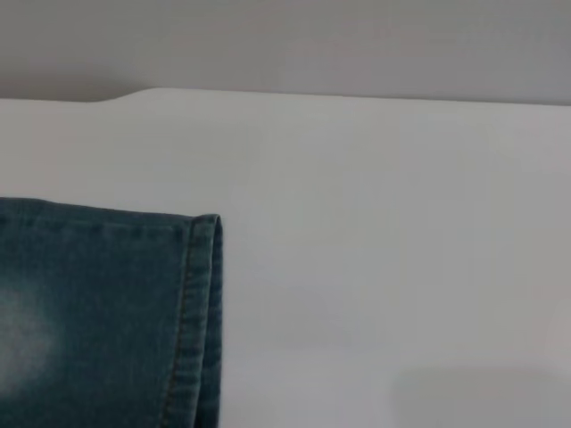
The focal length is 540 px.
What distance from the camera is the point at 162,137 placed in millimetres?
426

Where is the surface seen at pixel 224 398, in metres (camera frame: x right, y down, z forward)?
(-0.037, 0.102, 0.303)

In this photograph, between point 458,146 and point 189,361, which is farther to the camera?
point 458,146

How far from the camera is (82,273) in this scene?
346 millimetres

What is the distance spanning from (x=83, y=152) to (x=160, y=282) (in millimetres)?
135

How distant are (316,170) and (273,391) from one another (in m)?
0.173

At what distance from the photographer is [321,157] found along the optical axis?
420 millimetres

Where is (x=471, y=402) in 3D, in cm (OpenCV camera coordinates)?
(10.1, 10.5, 30.6)

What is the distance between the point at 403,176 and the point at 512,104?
0.441ft

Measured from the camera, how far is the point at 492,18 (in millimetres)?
388

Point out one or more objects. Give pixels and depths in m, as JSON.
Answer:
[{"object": "leg hem", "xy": [191, 311], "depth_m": 0.332}]

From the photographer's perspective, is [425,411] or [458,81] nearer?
[425,411]

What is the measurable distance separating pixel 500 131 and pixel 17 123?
0.387 meters

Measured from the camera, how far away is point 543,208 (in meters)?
0.398

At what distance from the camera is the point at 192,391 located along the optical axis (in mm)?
299

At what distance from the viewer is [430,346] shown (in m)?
0.326

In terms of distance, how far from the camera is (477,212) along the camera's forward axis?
39.2 cm
